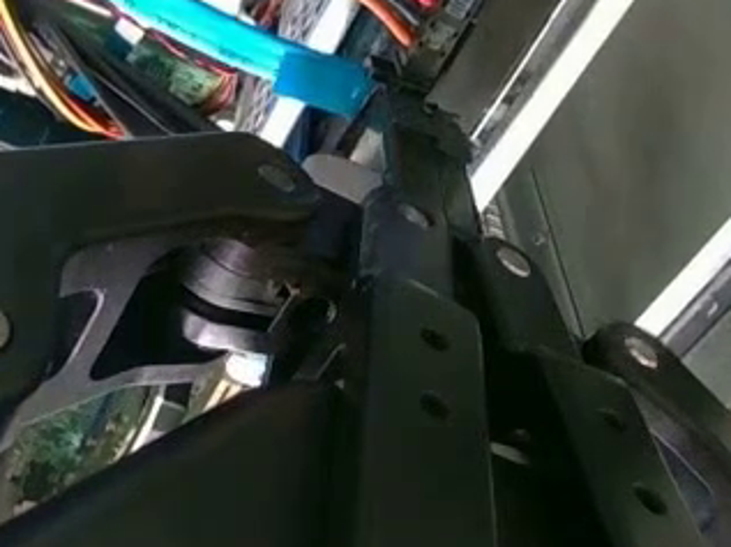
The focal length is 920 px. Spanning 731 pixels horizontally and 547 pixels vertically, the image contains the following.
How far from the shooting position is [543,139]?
0.979ft

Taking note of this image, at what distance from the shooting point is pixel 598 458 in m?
0.089

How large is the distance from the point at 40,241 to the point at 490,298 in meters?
0.056

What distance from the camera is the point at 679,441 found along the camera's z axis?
10.9 centimetres

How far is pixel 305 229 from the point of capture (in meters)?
0.111

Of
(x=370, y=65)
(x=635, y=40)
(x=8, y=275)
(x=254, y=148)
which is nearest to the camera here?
(x=8, y=275)

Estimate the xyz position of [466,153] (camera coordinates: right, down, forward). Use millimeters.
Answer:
(16, -19, 146)

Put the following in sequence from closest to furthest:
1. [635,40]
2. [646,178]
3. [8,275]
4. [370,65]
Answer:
[8,275]
[370,65]
[646,178]
[635,40]

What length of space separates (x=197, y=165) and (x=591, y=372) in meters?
0.050

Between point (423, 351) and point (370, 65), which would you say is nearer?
point (423, 351)

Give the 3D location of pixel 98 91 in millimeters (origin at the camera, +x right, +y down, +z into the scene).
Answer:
(-76, -52, 255)

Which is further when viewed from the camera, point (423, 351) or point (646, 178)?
point (646, 178)

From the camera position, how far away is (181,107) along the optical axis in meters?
0.255

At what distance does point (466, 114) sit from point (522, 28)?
0.019m

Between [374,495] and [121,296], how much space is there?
4.0 cm

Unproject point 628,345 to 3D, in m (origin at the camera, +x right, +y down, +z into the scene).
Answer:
(0.034, 0.009, 0.120)

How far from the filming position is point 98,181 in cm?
9.4

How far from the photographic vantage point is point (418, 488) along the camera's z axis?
7.4 cm

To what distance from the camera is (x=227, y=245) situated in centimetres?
10.5

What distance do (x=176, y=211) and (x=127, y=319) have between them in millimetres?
16

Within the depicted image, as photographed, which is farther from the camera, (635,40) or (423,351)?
(635,40)

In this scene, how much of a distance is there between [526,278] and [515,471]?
0.119 ft

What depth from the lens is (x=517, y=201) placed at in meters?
0.293
